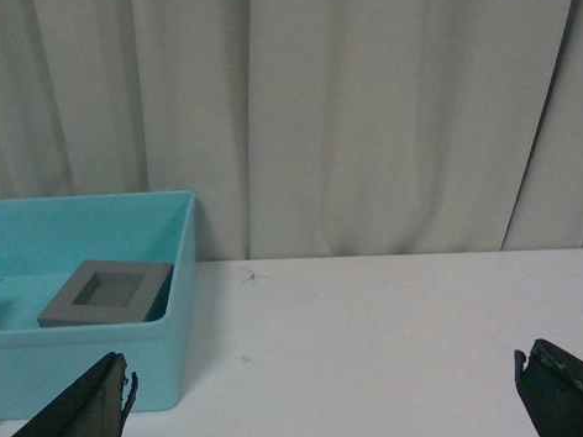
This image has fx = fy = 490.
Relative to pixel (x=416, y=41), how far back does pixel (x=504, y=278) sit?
Pixel (x=504, y=278) is farther by 0.090 metres.
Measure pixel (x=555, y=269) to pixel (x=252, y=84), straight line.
It's about 0.419 metres.
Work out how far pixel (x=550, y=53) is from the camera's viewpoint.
About 0.494 metres.
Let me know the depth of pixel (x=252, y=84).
Depth: 0.488 metres.
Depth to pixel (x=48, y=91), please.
The camera is 0.506 metres from pixel (x=48, y=91).
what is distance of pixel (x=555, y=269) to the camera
0.602 metres.
